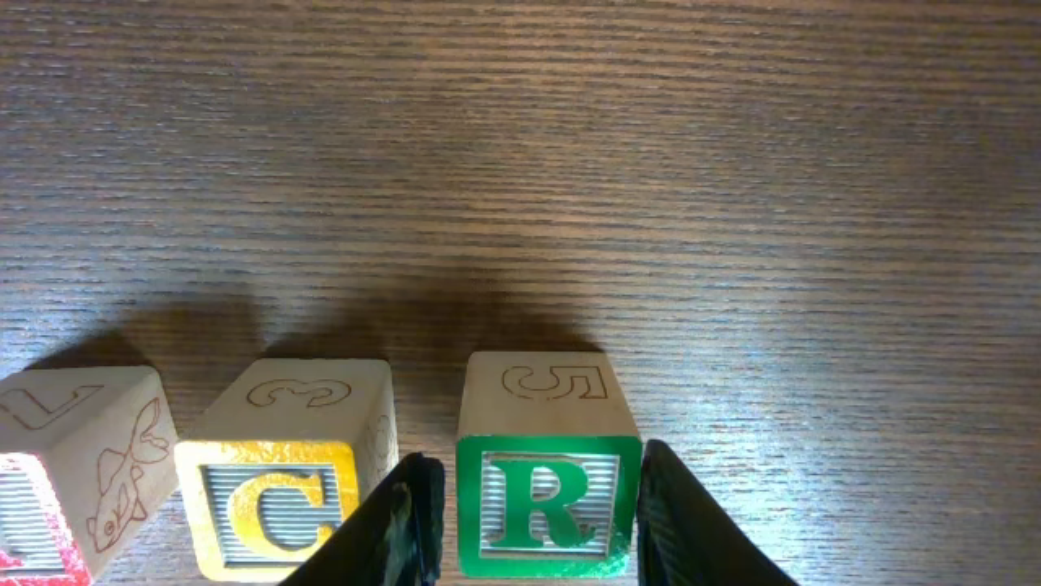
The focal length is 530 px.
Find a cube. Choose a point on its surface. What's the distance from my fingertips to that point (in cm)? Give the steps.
Where the fingertips would meet: at (516, 480), depth ≈ 9.5 cm
Cube: at (547, 448), depth ≈ 8.3 cm
Ahead = object depth - fingertip depth = 8.3 - 9.5 = -1.2 cm
Right of the fingertips ≈ 0.5 cm
Down from the fingertips ≈ -0.9 cm
Straight-line distance = √(ahead² + right² + down²) = √((-1.2)² + 0.5² + (-0.9)²) = 1.6 cm
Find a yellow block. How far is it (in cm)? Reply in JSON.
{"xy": [197, 454], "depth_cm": 8.6}
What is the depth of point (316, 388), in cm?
10.2
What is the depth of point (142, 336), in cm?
11.1
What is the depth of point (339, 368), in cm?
11.0
